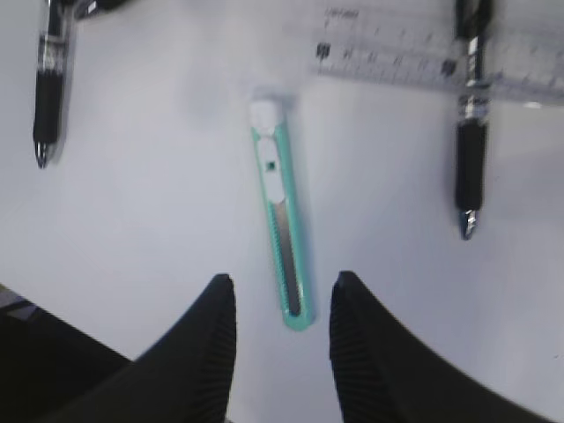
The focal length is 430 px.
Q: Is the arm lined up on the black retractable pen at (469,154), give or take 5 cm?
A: no
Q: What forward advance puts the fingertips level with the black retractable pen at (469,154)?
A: 7.2 cm
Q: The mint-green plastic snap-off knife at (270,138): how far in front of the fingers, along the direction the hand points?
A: 9.4 cm
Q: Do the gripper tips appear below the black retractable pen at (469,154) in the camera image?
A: yes
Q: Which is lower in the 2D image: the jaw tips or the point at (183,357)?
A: the point at (183,357)
